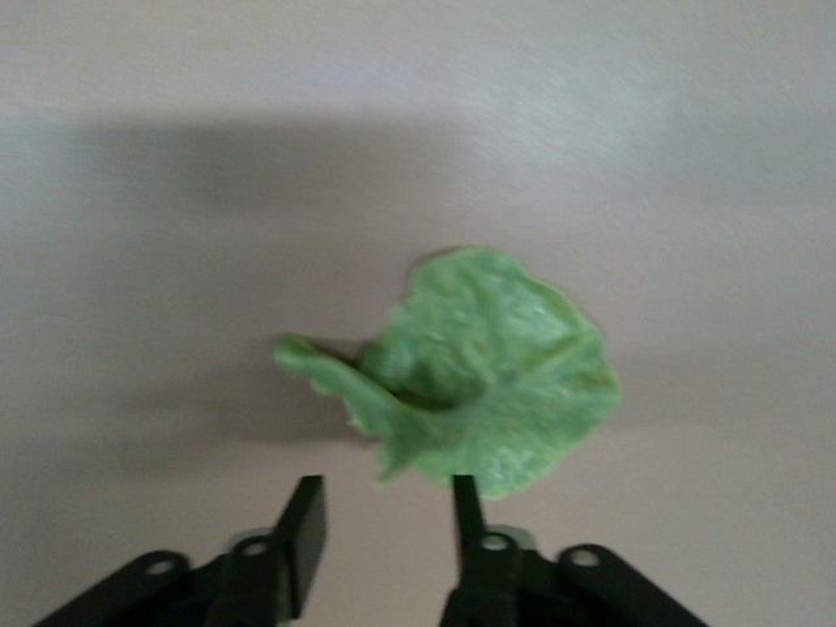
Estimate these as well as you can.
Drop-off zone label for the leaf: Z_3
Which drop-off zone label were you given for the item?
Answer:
Z_3
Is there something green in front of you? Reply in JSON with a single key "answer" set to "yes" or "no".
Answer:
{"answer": "yes"}
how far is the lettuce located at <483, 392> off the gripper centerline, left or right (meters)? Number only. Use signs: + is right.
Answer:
+0.037
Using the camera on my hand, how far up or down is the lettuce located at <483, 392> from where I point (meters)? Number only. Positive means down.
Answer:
-0.023
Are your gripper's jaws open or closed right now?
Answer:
Open
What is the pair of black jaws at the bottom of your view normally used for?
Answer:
Gripping and picking up objects
